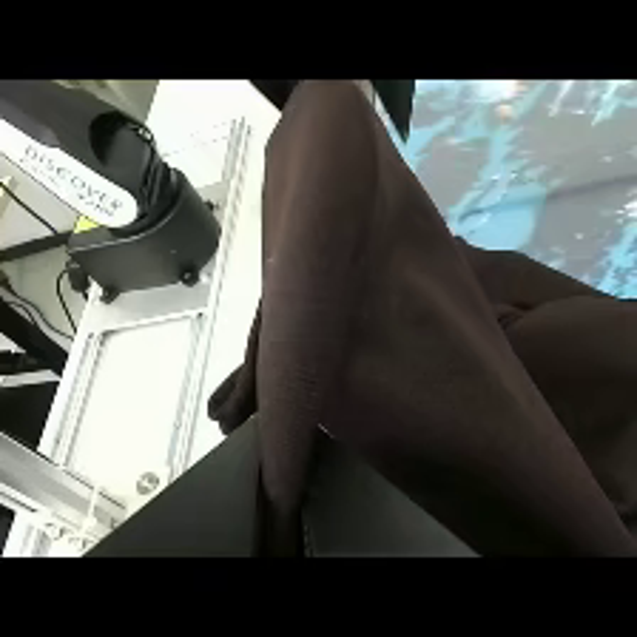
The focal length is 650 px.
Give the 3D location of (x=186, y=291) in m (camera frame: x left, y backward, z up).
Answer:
(0.095, -0.684, 0.065)

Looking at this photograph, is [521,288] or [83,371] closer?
[521,288]

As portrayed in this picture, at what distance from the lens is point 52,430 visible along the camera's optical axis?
2.138 ft

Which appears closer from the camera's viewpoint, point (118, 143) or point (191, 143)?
point (118, 143)

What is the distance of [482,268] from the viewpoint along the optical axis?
0.528 metres

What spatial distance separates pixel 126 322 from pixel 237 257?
13.8 cm

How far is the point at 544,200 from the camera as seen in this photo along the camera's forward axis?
1.851ft

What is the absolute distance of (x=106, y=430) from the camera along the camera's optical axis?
0.626m

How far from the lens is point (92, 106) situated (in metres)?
0.571

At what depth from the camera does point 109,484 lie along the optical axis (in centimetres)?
57.4

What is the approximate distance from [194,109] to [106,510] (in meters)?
0.604

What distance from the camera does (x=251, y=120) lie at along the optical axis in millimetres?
835

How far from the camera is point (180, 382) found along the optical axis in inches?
24.37

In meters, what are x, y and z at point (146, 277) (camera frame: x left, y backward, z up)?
(0.138, -0.690, 0.081)

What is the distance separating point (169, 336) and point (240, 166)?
24.7cm

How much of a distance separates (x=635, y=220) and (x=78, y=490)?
1.580 feet

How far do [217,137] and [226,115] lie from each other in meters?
0.047

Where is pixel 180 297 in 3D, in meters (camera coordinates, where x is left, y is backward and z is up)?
(0.101, -0.683, 0.059)

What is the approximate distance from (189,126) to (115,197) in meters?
0.330

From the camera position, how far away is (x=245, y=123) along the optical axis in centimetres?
83.5
